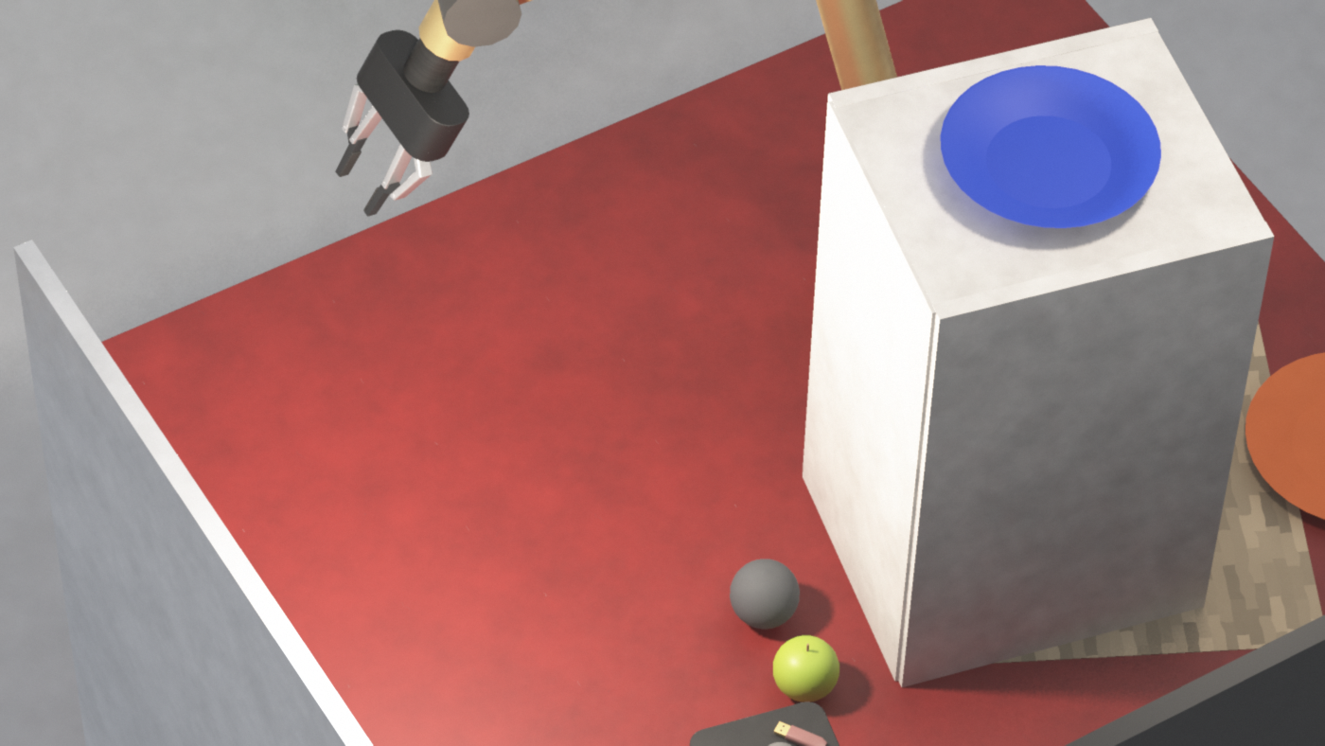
Going straight from the USB stick at 799,736 to the plate at 1051,147 covers 0.59 m.
The estimated depth of the USB stick at 799,736 from the camera is 3.99 m.
The plate at 1051,147 is at a depth of 3.86 m.
The ball at 765,594 sits 4.14 m from the camera.
Straight-line distance, the ball at 765,594 to point 1016,648: 0.25 m.
In this image, the depth of point 50,399 is roughly 4.37 m.
Measured from the camera, point 844,566 is 4.23 m away.
The camera is separated from point 1016,648 by 4.16 m.
